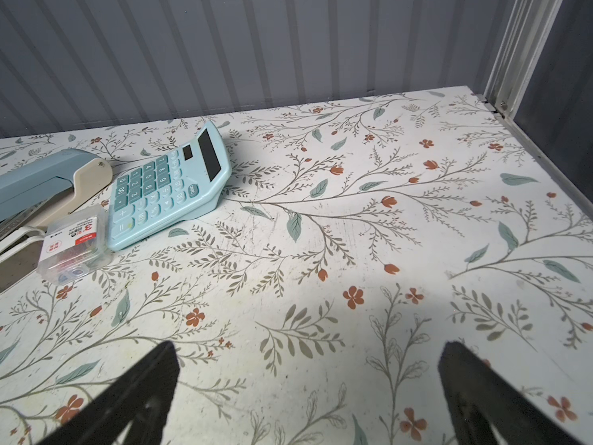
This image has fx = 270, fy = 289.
Q: Is the blue-and-cream stapler at <20, 194>'s pixel column index in the image higher than the pale blue plastic calculator at <168, 190>'s?
a) no
b) yes
A: a)
Q: To move the blue-and-cream stapler at <20, 194> away from the middle of the image, do I slide it left or right?
a) right
b) left
A: b)
